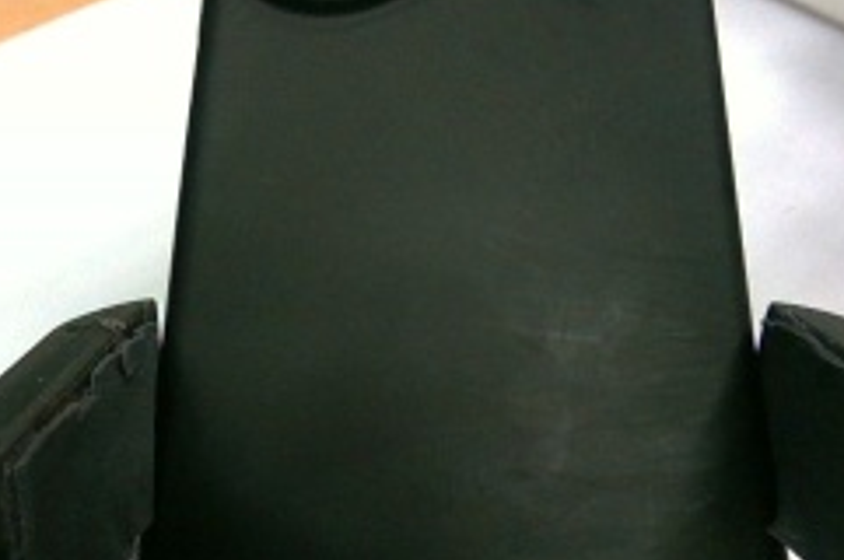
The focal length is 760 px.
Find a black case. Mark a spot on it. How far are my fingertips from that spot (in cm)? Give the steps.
Where the fingertips would meet: pixel (450, 373), depth ≈ 11.4 cm
Black case: pixel (464, 558), depth ≈ 8.0 cm
Ahead = object depth - fingertip depth = 8.0 - 11.4 = -3.4 cm
Right of the fingertips ≈ -0.1 cm
Down from the fingertips ≈ 1.7 cm
Total distance = sqrt(ahead^2 + right^2 + down^2) = sqrt((-3.4)^2 + (-0.1)^2 + 1.7^2) = 3.8 cm
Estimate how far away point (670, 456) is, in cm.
8.3
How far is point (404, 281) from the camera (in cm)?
8.9
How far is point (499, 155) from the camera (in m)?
0.094
